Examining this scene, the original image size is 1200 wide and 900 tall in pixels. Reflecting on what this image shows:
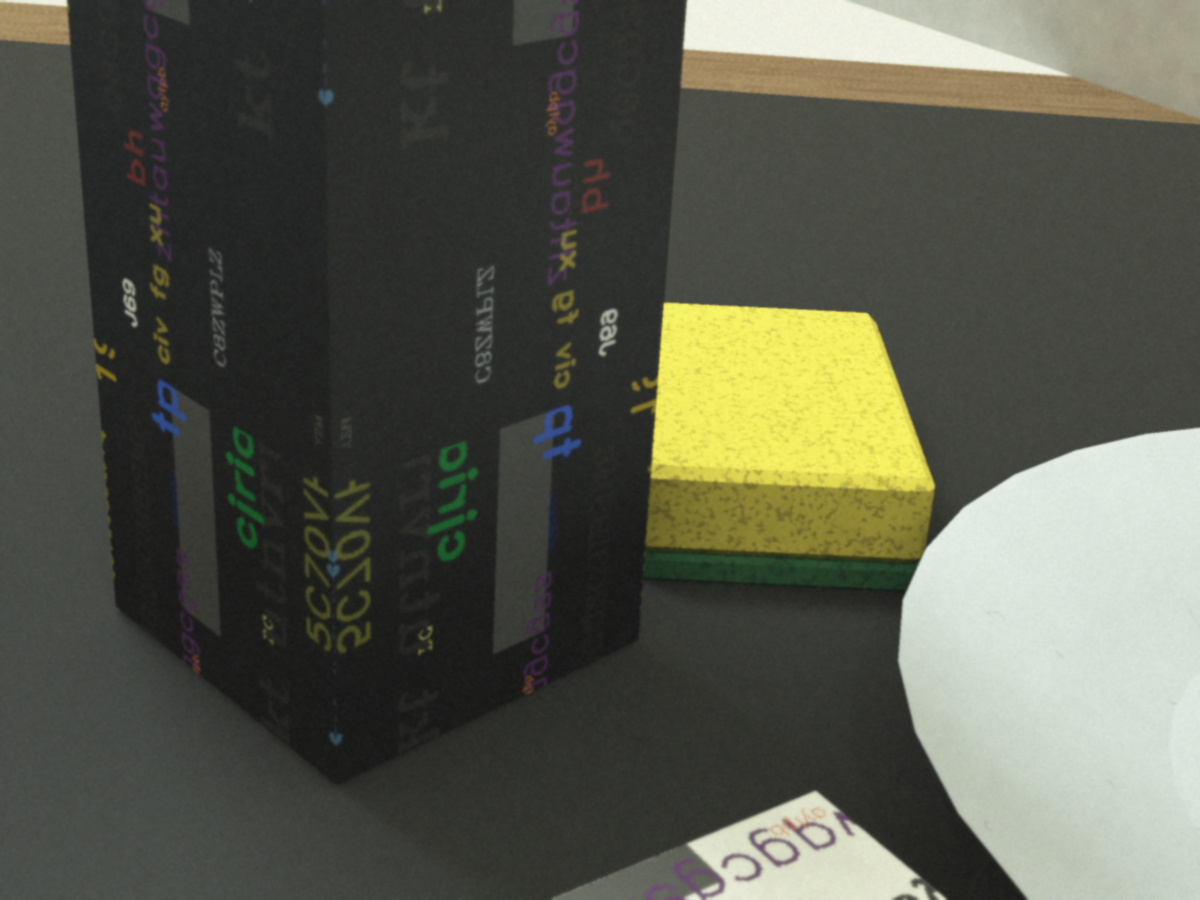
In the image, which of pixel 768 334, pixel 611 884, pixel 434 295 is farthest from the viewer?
pixel 768 334

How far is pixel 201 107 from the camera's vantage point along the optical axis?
252 mm

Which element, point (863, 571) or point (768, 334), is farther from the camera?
point (768, 334)

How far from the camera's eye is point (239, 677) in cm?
29.3

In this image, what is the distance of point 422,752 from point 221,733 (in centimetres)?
3.3

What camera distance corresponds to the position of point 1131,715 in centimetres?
29.8

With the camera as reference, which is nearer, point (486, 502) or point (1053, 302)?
point (486, 502)

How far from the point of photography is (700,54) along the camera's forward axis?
458.1 centimetres

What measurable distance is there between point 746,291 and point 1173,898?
0.26 m

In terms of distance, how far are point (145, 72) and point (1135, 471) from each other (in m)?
0.20

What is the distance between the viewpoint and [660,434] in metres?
0.34

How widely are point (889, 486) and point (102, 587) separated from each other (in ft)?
0.49

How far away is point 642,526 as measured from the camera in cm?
30.9

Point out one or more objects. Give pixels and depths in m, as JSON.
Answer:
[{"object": "sponge", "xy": [783, 453], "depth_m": 0.339}]

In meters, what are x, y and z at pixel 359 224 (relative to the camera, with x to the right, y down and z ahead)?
(-0.033, -0.031, 0.240)

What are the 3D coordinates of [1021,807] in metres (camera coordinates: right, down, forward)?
(0.061, 0.052, 0.255)

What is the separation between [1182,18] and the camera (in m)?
4.27

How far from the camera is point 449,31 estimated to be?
239mm
